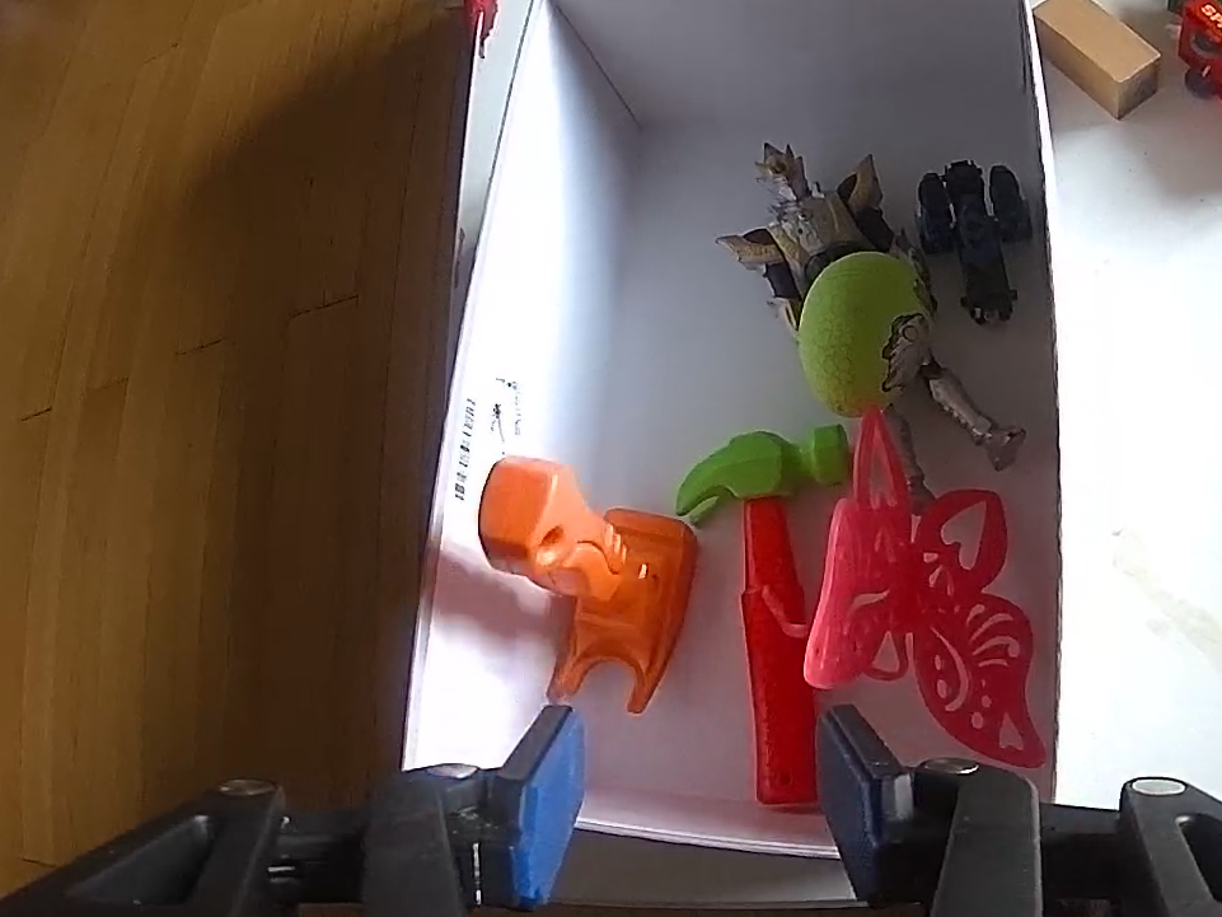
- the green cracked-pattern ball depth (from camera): 13 inches.
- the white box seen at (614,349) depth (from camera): 17 inches.
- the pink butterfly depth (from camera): 13 inches.
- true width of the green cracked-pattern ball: 2 inches.
